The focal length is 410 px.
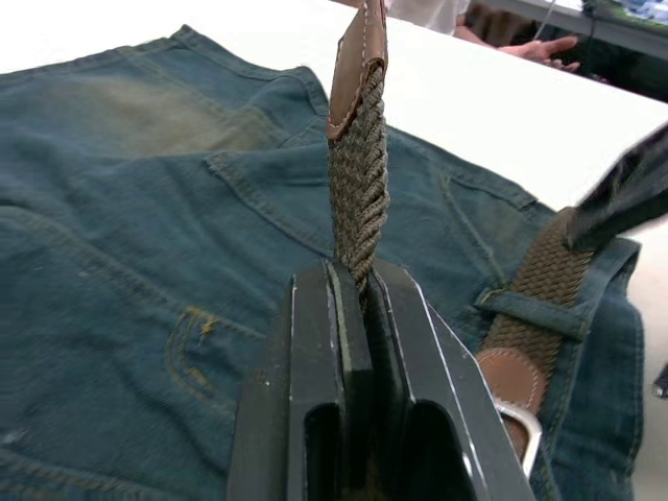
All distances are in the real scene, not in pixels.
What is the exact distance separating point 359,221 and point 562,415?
13.4 cm

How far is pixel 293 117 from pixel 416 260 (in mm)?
173

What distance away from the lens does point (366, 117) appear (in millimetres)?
89

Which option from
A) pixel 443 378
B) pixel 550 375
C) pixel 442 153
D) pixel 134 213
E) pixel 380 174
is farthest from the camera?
pixel 442 153

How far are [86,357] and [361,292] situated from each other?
139 millimetres

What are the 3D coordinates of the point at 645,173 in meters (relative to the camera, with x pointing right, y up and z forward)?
(0.109, 0.026, 0.141)

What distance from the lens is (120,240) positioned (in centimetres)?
20.9

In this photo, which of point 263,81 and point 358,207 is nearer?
point 358,207

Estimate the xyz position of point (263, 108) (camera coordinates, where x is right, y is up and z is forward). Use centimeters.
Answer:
(-5.6, 11.6, 33.8)

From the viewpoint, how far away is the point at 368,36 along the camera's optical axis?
0.303ft

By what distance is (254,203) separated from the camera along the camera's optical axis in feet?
0.823

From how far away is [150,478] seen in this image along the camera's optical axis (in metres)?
0.137

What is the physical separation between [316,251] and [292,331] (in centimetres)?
16.8

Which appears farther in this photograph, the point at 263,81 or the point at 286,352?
the point at 263,81

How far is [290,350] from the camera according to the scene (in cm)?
6.2

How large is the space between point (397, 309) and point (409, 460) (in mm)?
23

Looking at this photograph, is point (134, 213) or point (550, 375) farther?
point (134, 213)

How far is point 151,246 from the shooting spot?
8.31 inches

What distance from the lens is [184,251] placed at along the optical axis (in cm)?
21.4

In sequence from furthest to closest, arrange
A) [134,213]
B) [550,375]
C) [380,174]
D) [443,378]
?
[134,213], [550,375], [380,174], [443,378]

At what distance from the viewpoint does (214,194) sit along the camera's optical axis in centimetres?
25.0

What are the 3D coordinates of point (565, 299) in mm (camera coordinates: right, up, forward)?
(105, -22, 183)
